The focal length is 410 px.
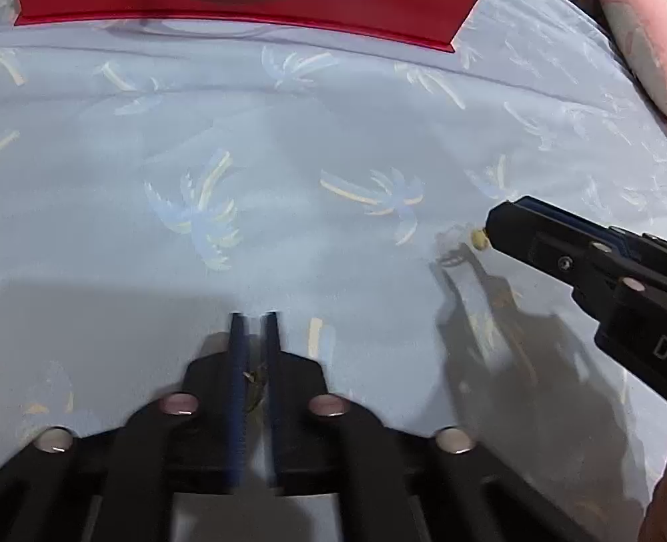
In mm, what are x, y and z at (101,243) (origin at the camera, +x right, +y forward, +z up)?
(-82, 129, 8)

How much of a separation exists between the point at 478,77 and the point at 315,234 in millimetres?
210

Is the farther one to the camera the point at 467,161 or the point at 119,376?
the point at 467,161

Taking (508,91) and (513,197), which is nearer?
(513,197)

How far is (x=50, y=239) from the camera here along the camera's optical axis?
12.2cm

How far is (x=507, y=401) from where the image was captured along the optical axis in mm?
154

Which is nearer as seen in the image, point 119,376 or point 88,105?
point 119,376

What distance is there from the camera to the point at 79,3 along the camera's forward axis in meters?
0.177

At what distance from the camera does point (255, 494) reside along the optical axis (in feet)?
0.364

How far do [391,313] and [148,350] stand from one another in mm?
88

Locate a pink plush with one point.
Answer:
(661,51)

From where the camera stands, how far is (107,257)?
0.128 meters

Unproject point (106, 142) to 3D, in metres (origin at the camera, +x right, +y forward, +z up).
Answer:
(-0.095, 0.148, 0.054)

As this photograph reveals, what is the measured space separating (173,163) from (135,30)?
0.374ft

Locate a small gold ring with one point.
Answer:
(254, 379)

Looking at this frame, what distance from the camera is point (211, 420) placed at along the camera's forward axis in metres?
0.074

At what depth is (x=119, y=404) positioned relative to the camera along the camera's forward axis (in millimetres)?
109

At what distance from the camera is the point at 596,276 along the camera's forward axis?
0.339ft

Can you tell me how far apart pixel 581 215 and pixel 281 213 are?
20.1 cm

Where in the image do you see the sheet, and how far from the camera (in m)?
[120,199], 0.140 m
